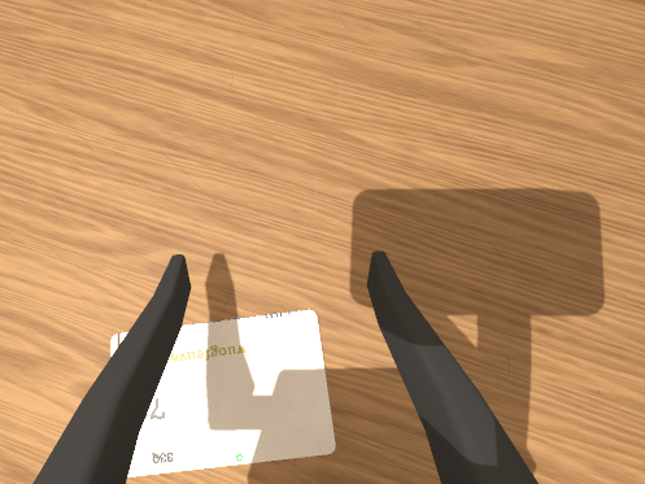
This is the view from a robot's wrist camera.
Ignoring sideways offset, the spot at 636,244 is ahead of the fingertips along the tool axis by 2.0cm.
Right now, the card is 5.6cm from the gripper tips.
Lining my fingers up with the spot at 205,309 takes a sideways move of 3.0cm to the left.
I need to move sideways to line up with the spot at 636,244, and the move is 14.6cm to the right.
